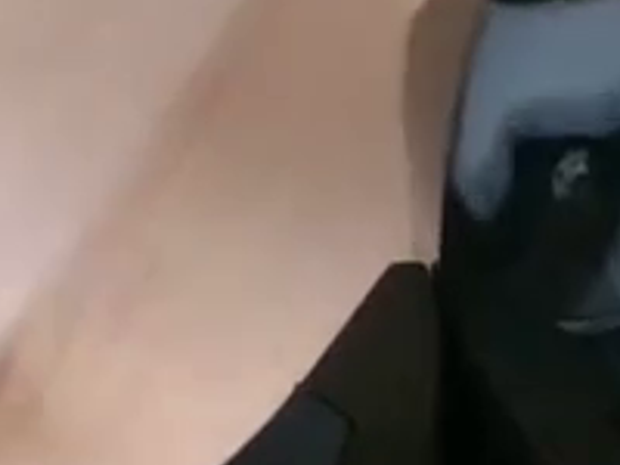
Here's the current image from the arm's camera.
### i need the depth for the point at (82,358)
In cm, please.
The distance from the camera to the point at (82,358) comes out to 16.8 cm.

### Find which of the point at (255,407) and the point at (367,451) lies farther from the camera.
Between the point at (255,407) and the point at (367,451), the more distant from the lens is the point at (255,407).

### Let me check the distance from the point at (367,451) to the point at (336,258). In cm, please.
Measured point to point, the point at (367,451) and the point at (336,258) are 10.6 cm apart.

### What is the depth value of the point at (336,258) in cm?
The point at (336,258) is at a depth of 17.3 cm.

### Please tell me the depth of the point at (420,230) as seen from the camera. In cm, please.
The picture puts the point at (420,230) at a depth of 17.5 cm.

### How far off is the point at (215,137) from whoever took this picture in cm?
The range from the camera to the point at (215,137) is 16.0 cm.

